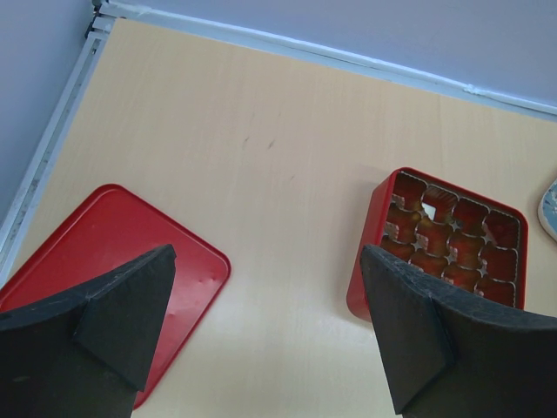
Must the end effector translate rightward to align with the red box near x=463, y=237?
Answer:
yes
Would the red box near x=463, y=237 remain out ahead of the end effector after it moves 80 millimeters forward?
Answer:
yes
